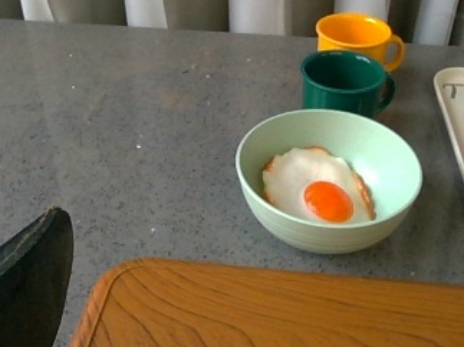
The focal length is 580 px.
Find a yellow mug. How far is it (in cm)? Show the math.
Position in the image: (354, 32)
Opposite edges: (316, 24), (404, 51)
Span in the image = √((404 − 316)² + (51 − 24)²) = 92 px
True span ≈ 9.9 cm
Distance from the camera = focal length × true span ÷ span in the image = 580 × 9.9 ÷ 92 = 62.4 cm
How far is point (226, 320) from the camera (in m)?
0.345
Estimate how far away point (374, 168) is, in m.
0.452
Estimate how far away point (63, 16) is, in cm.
72.6
